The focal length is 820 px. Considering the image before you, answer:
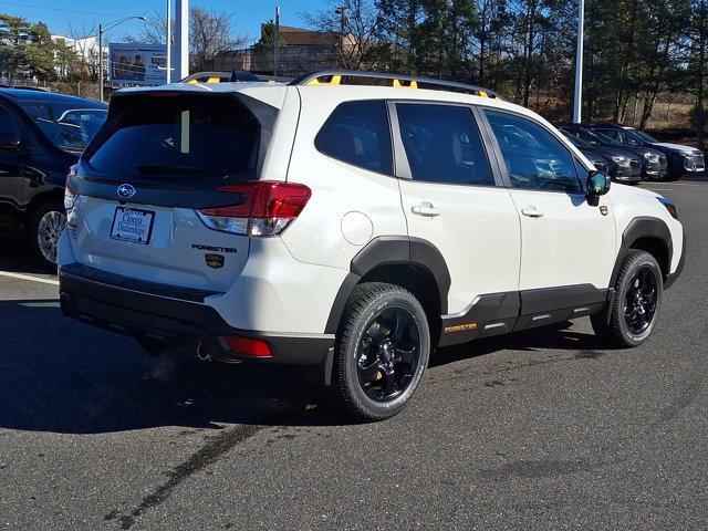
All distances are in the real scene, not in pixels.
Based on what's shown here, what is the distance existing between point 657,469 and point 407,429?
128 centimetres

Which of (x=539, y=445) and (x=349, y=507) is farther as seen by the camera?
(x=539, y=445)

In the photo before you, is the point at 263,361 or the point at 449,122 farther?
the point at 449,122

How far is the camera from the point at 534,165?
5449mm

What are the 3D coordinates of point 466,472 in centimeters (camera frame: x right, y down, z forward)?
(53, 98, 392)

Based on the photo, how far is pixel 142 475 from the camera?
379 centimetres

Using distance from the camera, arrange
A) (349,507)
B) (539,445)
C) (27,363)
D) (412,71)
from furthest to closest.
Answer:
1. (412,71)
2. (27,363)
3. (539,445)
4. (349,507)

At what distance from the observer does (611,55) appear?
40.9 metres

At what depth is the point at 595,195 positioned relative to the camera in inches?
222

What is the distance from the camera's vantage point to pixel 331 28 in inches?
1880

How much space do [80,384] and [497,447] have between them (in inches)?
99.7

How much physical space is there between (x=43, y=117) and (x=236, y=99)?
5.39 meters

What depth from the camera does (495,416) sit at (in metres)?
4.71

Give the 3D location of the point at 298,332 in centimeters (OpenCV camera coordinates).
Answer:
(-27, 32, 399)

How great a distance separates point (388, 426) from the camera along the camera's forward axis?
4.51m

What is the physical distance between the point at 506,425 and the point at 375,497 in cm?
120

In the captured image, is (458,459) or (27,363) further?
(27,363)

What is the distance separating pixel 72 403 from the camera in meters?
4.71

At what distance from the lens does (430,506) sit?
3562 mm

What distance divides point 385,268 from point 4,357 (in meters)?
2.74

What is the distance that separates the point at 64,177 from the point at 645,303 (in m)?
5.54

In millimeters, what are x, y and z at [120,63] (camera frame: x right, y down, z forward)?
(-15261, -13169, 53812)

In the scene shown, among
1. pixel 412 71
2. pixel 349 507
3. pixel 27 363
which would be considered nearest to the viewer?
pixel 349 507
